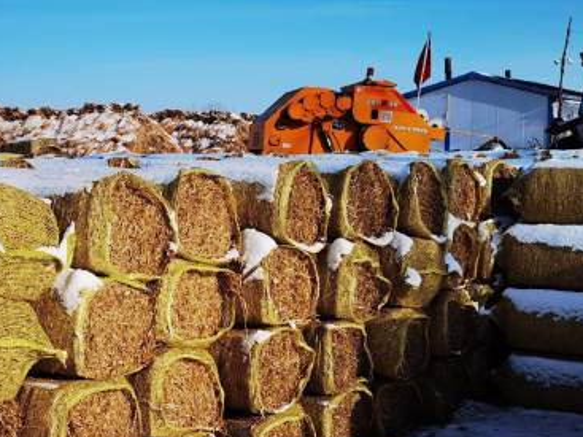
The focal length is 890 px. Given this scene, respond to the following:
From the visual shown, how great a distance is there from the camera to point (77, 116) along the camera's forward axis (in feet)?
66.3

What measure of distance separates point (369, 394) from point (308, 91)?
748 centimetres

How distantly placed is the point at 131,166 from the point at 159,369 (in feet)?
9.01

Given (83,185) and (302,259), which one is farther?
(302,259)

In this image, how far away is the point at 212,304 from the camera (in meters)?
5.83

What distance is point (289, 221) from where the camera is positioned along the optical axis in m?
6.40

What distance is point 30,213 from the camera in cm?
447

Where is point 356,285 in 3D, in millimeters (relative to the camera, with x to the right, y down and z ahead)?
(501, 525, 7056)

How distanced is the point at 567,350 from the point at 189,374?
13.9 ft

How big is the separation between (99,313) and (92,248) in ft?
1.18

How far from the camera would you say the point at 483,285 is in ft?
29.6

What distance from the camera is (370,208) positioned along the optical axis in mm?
7327

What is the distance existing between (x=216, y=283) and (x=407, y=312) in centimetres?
237

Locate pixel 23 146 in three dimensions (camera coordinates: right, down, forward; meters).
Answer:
(-4.24, -1.14, 13.98)

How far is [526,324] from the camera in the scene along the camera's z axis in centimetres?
849

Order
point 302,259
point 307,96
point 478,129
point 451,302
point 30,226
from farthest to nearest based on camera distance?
1. point 478,129
2. point 307,96
3. point 451,302
4. point 302,259
5. point 30,226

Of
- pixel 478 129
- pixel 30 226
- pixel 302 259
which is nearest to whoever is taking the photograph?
pixel 30 226

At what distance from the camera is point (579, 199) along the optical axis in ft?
28.1

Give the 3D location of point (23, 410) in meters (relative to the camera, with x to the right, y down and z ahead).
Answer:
(-1.41, 1.01, 4.53)

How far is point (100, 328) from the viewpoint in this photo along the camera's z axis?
480 cm

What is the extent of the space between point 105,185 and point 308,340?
2.41m

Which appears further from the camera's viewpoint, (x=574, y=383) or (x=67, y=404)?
(x=574, y=383)

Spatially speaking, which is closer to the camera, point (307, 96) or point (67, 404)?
point (67, 404)
